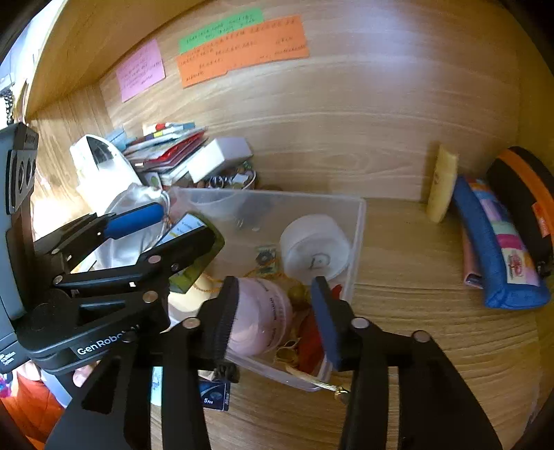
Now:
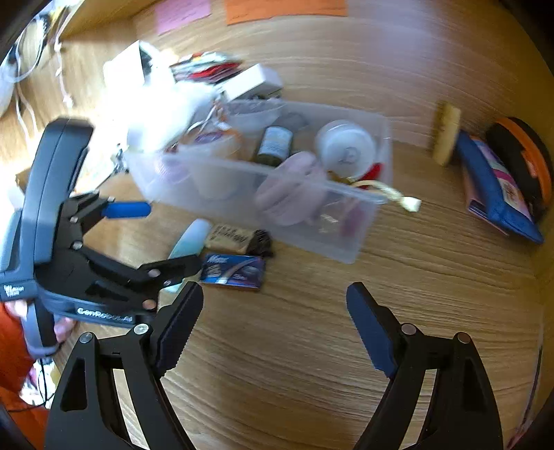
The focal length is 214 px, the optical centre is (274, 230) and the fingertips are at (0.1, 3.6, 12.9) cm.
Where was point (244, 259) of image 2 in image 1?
[211, 385]
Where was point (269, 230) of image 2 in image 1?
[232, 360]
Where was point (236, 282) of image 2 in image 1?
[205, 404]
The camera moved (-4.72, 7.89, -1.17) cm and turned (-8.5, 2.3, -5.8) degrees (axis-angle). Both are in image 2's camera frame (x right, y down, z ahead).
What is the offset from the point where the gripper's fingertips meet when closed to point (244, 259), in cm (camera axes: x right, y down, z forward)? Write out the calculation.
Same point in image 1: (211, 385)
Lens distortion: too large to triangulate
Depth by eye ≈ 16.6 cm
Right of the camera = (x − centre x) × depth ÷ focal length = (244 − 274) × 16.6 ÷ 214 = -2.3 cm
Down from the camera = (y − centre y) × depth ÷ focal length = (259 − 230) × 16.6 ÷ 214 = 2.2 cm
From the fingertips = (right, down, depth) − fingertips = (-2.3, 2.2, 16.6) − (0.1, 3.6, 12.9) = (-2.4, -1.4, 3.7) cm
Would closing now pinch that exact spot? no
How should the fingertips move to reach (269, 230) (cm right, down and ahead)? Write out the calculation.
Same point in image 1: (232, 360)
Lens distortion: too large to triangulate
Depth by eye ≈ 17.7 cm
Right of the camera = (x − centre x) × depth ÷ focal length = (269 − 274) × 17.7 ÷ 214 = -0.4 cm
Down from the camera = (y − centre y) × depth ÷ focal length = (230 − 230) × 17.7 ÷ 214 = 0.0 cm
From the fingertips = (right, down, depth) − fingertips = (-0.4, 0.0, 17.7) − (0.1, 3.6, 12.9) = (-0.5, -3.6, 4.8) cm
Would closing now pinch that exact spot? no
